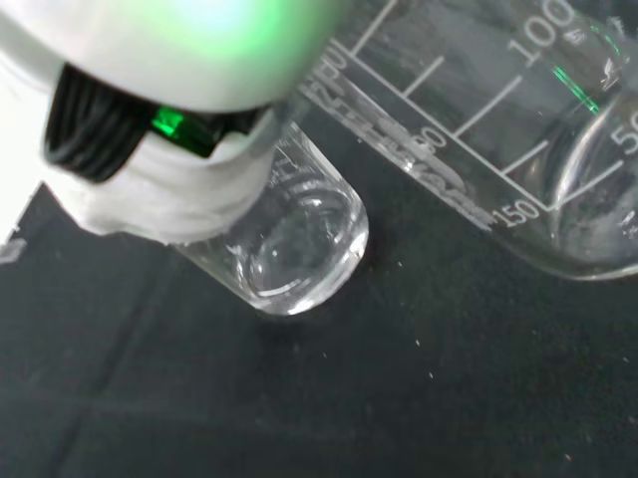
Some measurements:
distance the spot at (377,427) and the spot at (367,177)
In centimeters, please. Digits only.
11.4

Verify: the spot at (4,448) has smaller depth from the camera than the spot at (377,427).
nope

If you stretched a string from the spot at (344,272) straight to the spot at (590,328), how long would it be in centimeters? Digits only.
9.0

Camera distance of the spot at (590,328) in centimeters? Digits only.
16.9

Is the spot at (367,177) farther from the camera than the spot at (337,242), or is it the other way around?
spot at (367,177)

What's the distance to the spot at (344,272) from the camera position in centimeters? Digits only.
23.0

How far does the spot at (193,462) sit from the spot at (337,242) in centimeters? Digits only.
9.6

